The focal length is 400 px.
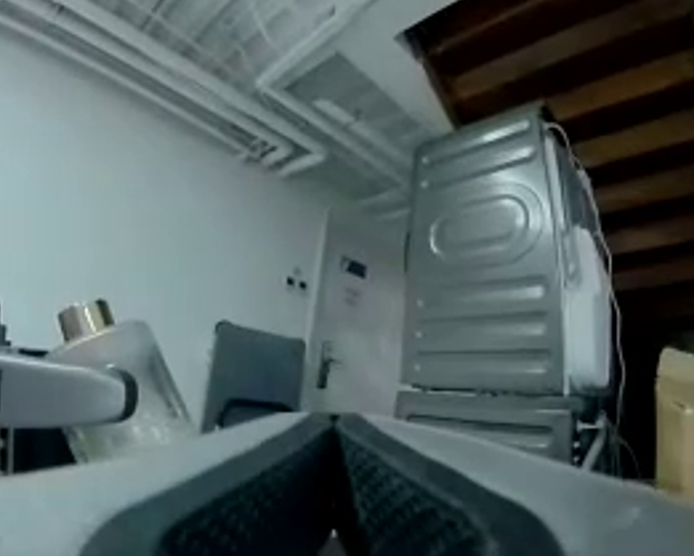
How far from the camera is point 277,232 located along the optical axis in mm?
2810

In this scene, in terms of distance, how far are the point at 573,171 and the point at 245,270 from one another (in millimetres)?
2005

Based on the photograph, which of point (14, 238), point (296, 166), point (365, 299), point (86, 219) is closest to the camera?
point (14, 238)

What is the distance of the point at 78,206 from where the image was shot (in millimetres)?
1857

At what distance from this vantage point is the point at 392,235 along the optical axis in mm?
3745

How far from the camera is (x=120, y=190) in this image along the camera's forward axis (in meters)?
2.028

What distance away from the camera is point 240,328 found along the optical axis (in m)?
2.295

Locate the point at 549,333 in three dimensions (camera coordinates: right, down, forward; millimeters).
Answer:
(495, 148, 944)

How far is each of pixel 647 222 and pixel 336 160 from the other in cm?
222.5

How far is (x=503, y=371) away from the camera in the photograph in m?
0.998

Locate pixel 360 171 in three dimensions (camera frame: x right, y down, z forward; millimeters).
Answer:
(109, -846, 3119)

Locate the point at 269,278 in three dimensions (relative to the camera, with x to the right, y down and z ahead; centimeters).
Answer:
(-52.4, 0.6, 271.9)

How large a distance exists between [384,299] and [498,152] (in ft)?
8.090

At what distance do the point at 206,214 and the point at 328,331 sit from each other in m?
1.264

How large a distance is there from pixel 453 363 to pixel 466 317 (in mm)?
130

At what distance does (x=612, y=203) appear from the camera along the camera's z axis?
1876 millimetres

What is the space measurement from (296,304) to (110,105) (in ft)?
5.865

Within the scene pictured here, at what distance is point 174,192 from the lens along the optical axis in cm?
226.5

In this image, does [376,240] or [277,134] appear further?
[376,240]

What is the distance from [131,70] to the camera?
195.6 cm

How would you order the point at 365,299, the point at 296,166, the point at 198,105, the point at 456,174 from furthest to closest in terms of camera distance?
the point at 365,299
the point at 296,166
the point at 198,105
the point at 456,174

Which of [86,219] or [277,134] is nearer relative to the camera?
[86,219]

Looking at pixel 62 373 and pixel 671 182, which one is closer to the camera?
pixel 62 373
